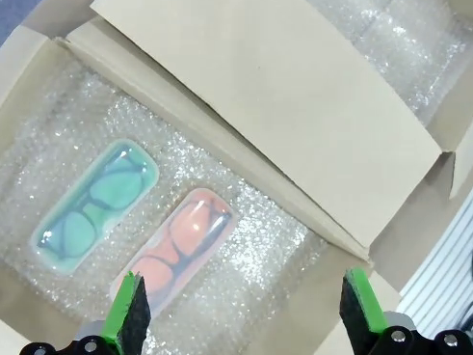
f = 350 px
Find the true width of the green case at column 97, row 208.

About 2.4 in

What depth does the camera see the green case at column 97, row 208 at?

About 14.1 in

